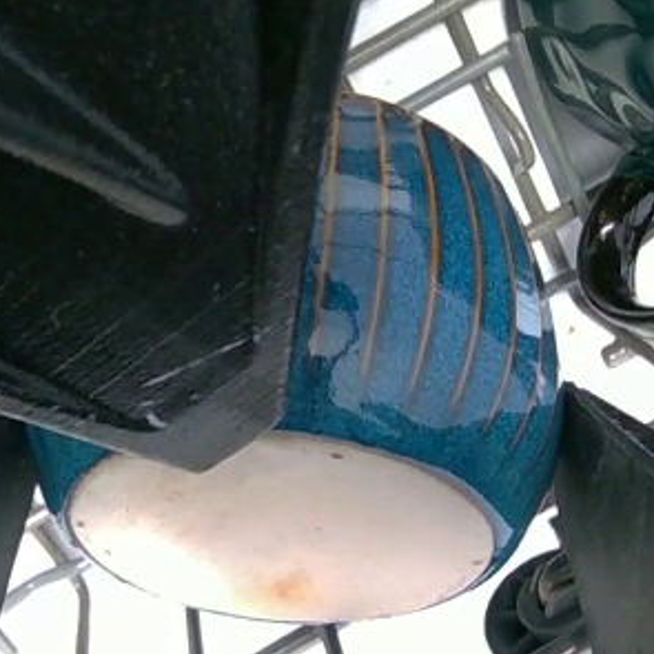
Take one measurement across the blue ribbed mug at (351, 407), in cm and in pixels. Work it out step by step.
Actual size ≈ 7.8 cm
Endpoints: (173, 600), (520, 226)
Size in the image = sqrt((520 - 173)^2 + (600 - 226)^2) = 510 px
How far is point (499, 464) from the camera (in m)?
0.117
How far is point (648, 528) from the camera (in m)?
0.101
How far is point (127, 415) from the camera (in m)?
0.077
